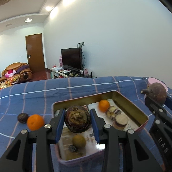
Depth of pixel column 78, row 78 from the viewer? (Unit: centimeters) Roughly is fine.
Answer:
30 centimeters
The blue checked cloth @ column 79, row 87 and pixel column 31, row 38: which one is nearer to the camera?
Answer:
the blue checked cloth @ column 79, row 87
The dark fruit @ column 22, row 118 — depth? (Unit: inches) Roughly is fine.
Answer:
6 inches
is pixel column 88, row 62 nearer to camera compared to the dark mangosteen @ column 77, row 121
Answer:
no
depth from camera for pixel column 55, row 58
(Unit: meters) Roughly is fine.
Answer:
2.68 meters
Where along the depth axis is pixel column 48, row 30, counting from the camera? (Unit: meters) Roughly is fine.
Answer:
2.57 meters
